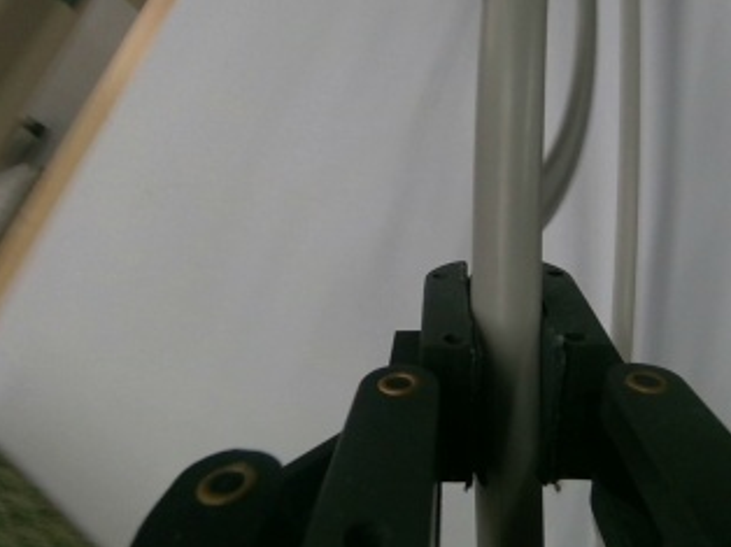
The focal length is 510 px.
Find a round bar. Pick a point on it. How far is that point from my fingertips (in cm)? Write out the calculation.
Where the fingertips would meet: at (486, 308), depth ~ 11.4 cm
Round bar: at (506, 289), depth ~ 8.4 cm
Forward = object depth - fingertip depth = 8.4 - 11.4 = -3.0 cm
Right of the fingertips ~ 0.1 cm
Down from the fingertips ~ -0.5 cm
Distance = sqrt(forward**2 + right**2 + down**2) = sqrt((-3.0)**2 + 0.1**2 + (-0.5)**2) = 3.0 cm
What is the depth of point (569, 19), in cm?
23.8
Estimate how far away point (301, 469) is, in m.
0.067
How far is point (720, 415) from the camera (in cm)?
15.9
